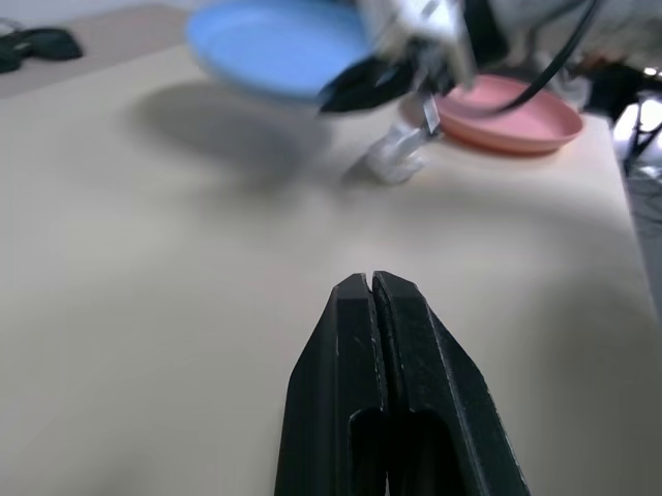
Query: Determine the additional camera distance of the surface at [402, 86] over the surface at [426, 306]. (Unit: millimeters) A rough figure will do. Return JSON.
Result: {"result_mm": 176}
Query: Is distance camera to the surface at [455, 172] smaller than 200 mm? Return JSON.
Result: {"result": false}
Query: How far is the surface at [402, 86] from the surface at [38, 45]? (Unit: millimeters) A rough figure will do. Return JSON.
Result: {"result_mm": 475}
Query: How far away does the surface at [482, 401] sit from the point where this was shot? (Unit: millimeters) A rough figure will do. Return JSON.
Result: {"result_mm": 60}
